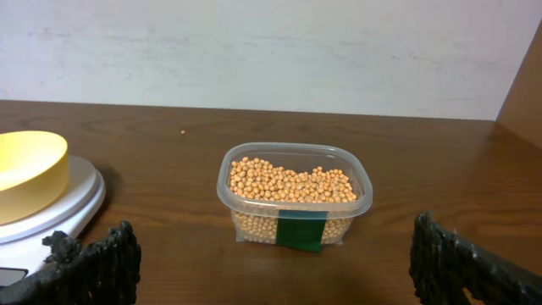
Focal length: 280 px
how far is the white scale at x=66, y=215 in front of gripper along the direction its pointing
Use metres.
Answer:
0.15 m in the pointing direction.
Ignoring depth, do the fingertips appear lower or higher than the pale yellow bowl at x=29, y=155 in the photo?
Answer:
In the photo, the fingertips appear lower than the pale yellow bowl at x=29, y=155.
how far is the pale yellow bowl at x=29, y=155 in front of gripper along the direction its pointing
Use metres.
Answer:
0.21 m in the pointing direction.
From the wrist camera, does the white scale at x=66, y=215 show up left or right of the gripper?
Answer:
Left, that's it.
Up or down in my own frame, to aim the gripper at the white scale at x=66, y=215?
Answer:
The gripper should go down.
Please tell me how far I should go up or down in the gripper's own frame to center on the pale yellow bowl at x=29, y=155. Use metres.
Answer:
It's 0.06 m down in the gripper's frame.
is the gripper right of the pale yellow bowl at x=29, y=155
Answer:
yes
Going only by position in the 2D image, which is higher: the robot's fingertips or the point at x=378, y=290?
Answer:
The robot's fingertips are higher in the 2D image.
